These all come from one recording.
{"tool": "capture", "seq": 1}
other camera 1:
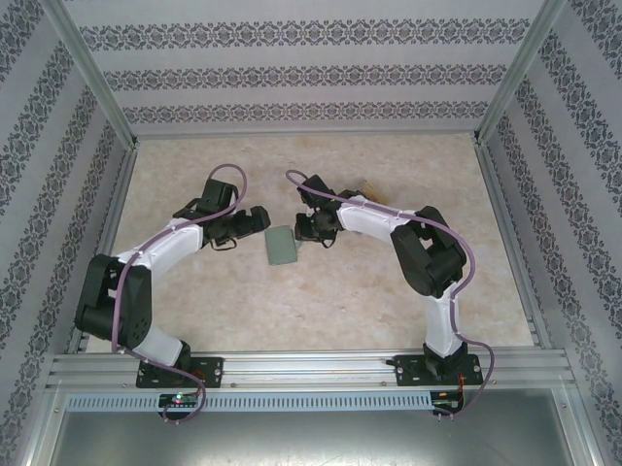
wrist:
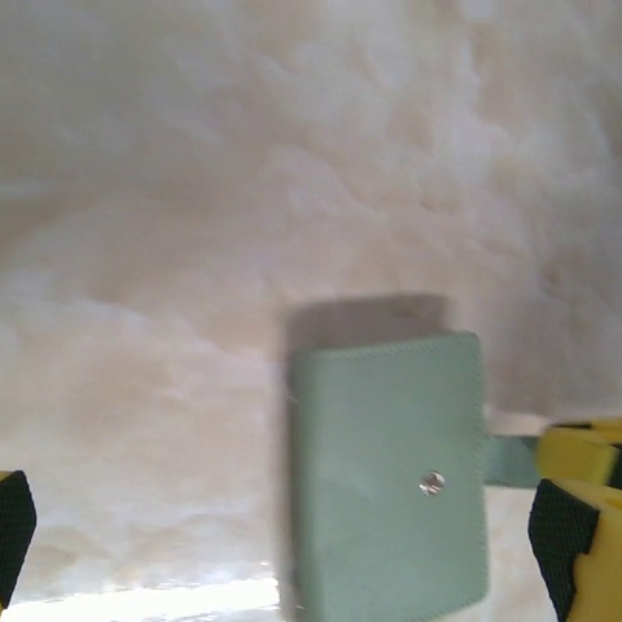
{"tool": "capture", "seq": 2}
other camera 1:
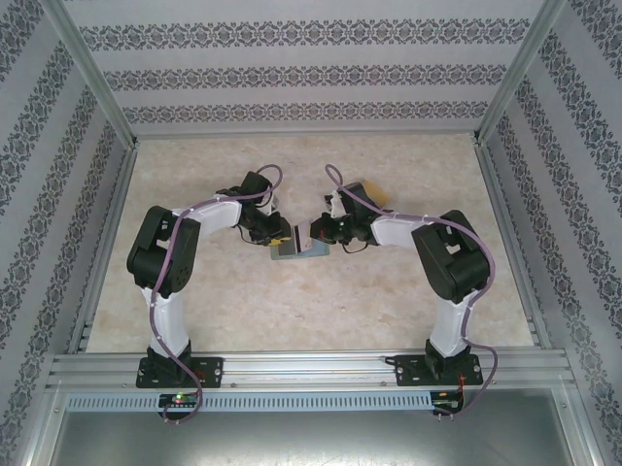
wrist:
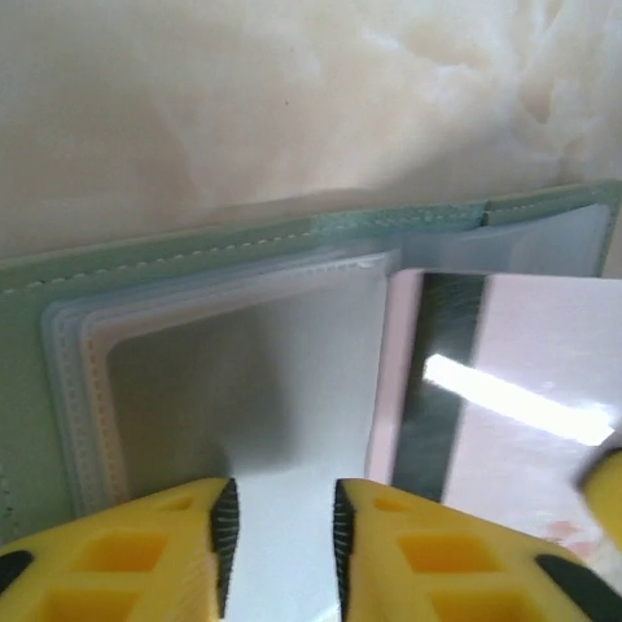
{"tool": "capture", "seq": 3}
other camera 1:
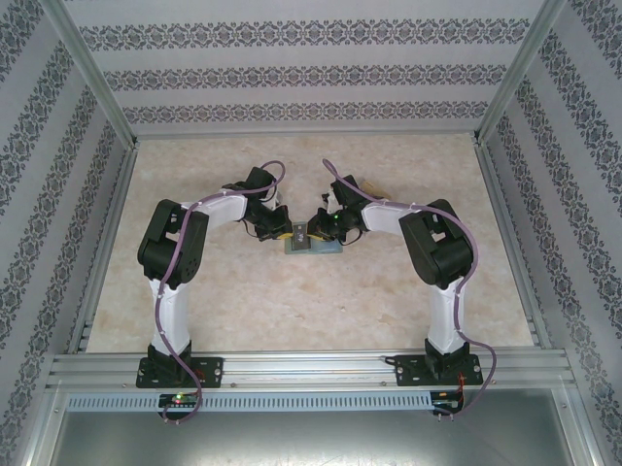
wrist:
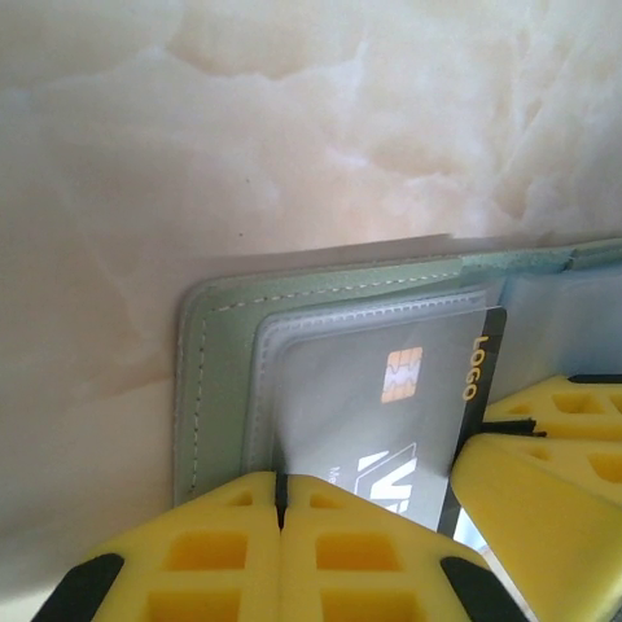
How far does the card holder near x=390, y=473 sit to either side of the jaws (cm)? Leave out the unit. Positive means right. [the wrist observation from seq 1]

4.0

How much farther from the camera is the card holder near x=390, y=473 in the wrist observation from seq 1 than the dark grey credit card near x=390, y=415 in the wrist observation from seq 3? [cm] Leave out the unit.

8.6

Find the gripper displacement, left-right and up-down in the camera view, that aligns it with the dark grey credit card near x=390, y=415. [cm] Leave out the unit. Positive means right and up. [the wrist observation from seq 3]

(2.2, 0.9)

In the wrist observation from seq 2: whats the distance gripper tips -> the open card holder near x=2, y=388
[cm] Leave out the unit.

5.1

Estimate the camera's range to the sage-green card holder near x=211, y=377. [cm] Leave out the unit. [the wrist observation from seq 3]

7.9

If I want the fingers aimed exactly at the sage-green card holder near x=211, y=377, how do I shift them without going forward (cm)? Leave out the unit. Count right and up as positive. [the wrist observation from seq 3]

(-1.1, 2.9)

